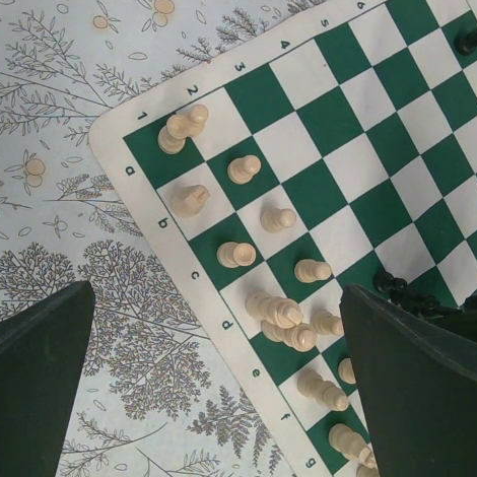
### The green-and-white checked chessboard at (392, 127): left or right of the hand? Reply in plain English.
In the photo, the green-and-white checked chessboard at (392, 127) is found to the right of the gripper.

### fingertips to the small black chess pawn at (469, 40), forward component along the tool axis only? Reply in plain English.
The small black chess pawn at (469, 40) lies ahead of the gripper tips, along the gripper axis, by 9.7 in.

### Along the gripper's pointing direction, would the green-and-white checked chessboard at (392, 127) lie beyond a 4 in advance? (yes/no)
yes

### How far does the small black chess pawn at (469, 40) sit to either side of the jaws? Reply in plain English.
Relative to the jaws, the side-to-side position of the small black chess pawn at (469, 40) is 7.4 in to the right.

